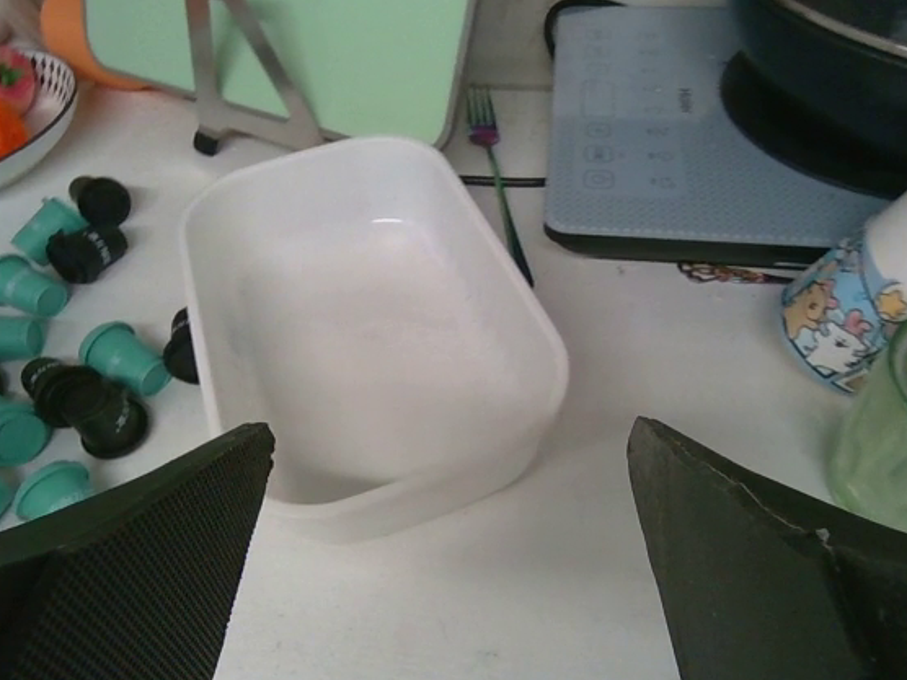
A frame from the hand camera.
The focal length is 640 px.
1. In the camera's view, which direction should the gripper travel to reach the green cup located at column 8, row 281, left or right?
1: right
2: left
2
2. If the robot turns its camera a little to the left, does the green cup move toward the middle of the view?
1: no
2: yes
2
